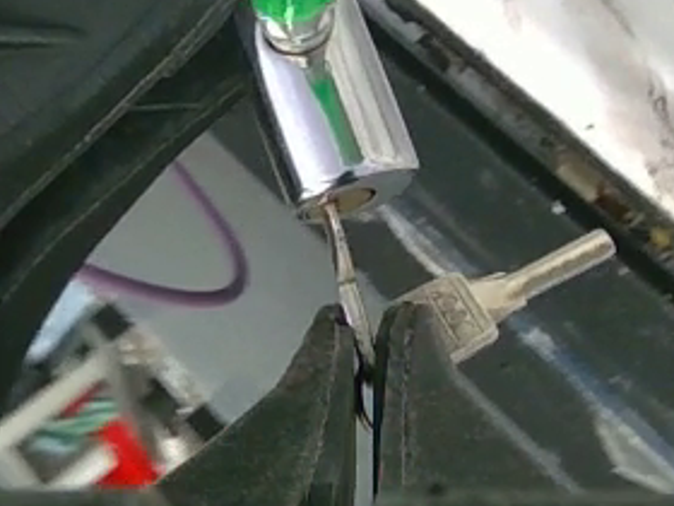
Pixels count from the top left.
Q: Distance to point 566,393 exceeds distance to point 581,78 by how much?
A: Around 3.7 inches.
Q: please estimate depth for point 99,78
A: Around 5.7 inches.
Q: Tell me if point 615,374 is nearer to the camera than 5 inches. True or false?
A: False.
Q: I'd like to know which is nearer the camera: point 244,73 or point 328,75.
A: Point 328,75.
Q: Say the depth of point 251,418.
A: Around 3.9 inches.
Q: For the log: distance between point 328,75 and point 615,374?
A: Around 7.4 inches.
